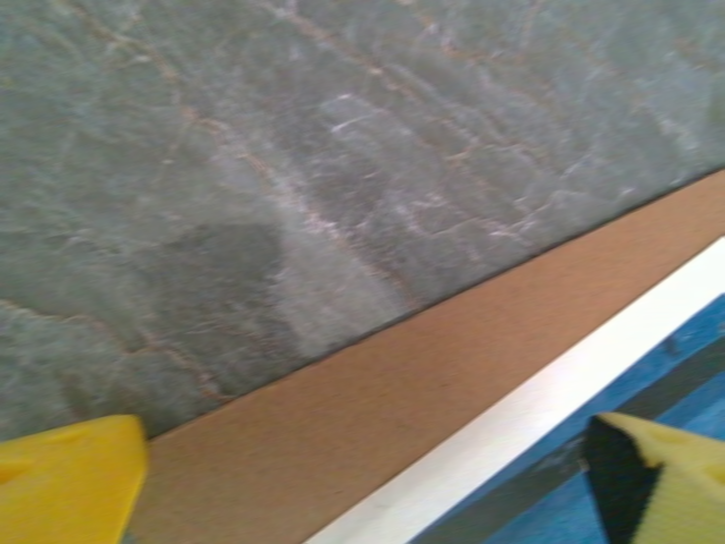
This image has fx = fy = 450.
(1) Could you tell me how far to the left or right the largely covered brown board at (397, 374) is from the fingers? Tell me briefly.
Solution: Close to 0.9 cm to the right.
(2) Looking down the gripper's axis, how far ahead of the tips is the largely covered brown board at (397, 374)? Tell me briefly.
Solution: About 2.2 cm.
